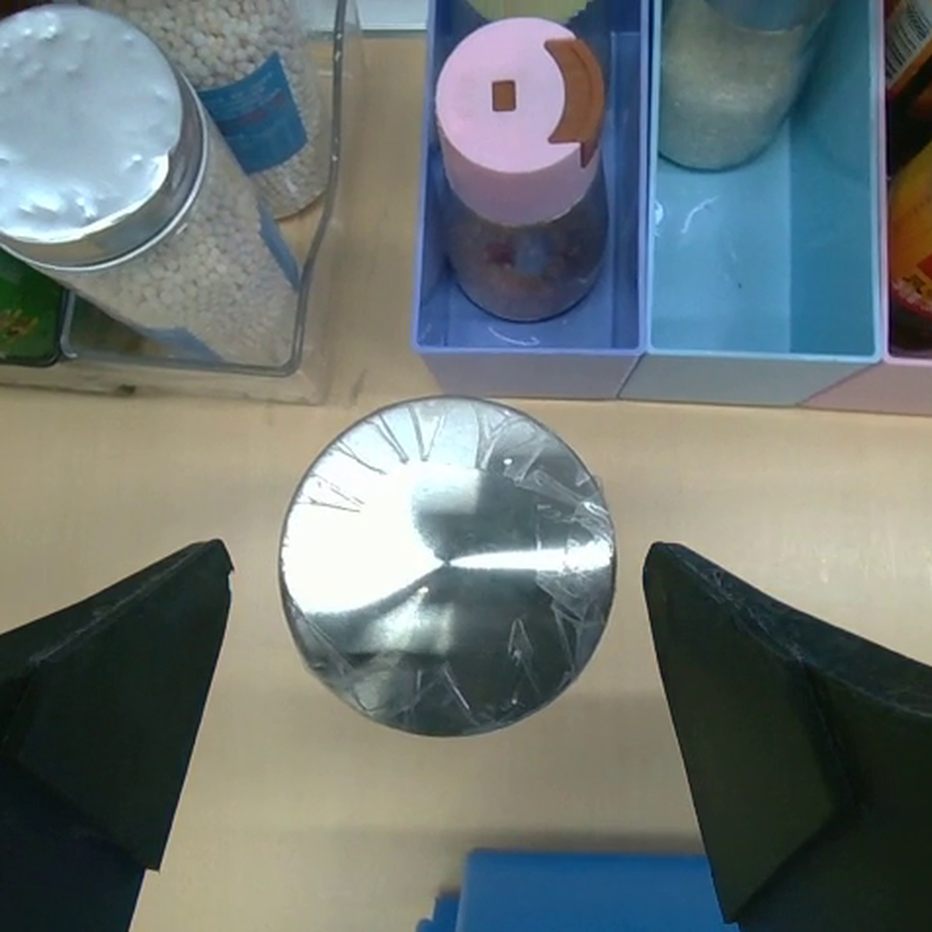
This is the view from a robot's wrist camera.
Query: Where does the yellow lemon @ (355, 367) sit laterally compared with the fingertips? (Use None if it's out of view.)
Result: None
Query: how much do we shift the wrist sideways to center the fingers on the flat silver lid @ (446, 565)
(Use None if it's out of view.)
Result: Right 2 mm.
